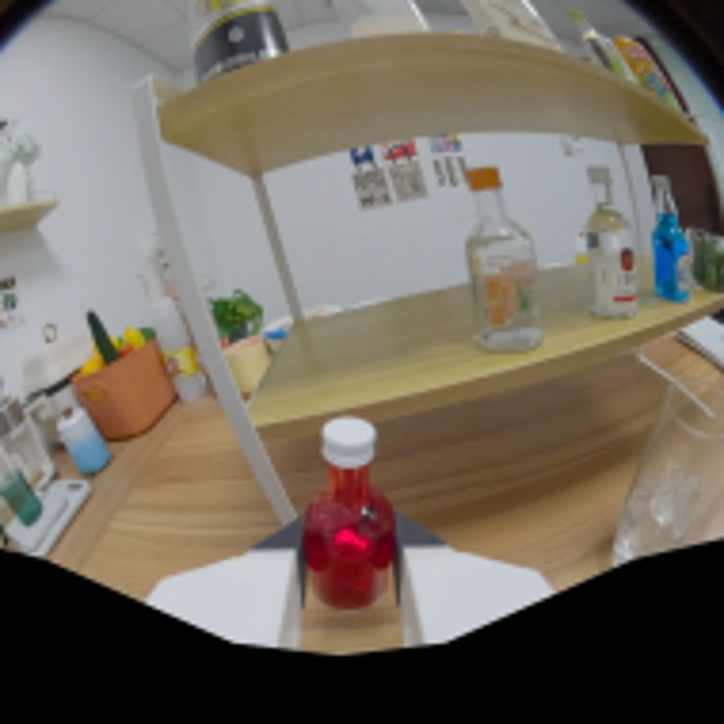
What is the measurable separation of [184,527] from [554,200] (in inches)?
95.72

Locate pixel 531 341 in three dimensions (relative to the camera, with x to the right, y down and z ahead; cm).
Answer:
(9.0, -1.1, 15.9)

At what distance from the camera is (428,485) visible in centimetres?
30.2

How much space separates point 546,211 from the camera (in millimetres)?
1781

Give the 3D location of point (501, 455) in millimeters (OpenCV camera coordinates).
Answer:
(143, 95, 312)

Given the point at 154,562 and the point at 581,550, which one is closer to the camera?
the point at 581,550

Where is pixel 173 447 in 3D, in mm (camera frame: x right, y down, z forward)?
(-302, 141, 465)

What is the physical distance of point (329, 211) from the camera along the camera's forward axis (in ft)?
5.818

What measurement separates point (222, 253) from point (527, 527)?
2.047 m

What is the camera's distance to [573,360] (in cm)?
15.1

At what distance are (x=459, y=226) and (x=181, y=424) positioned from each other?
1.831 metres

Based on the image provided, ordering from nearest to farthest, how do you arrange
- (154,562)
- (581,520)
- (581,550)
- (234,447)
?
(581,550)
(581,520)
(154,562)
(234,447)

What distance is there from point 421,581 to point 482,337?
13.4 cm

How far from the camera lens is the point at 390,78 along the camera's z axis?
0.409ft

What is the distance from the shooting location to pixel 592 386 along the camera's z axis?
361 mm

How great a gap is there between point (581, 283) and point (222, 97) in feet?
0.995

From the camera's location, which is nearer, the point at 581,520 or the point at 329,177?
the point at 581,520

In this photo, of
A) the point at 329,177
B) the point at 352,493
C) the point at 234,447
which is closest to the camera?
the point at 352,493

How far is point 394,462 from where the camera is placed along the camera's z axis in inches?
13.58

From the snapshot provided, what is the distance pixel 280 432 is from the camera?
0.160 metres

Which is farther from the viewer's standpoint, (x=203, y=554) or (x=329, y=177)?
(x=329, y=177)

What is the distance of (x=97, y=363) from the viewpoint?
485mm

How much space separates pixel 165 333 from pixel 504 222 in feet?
2.027
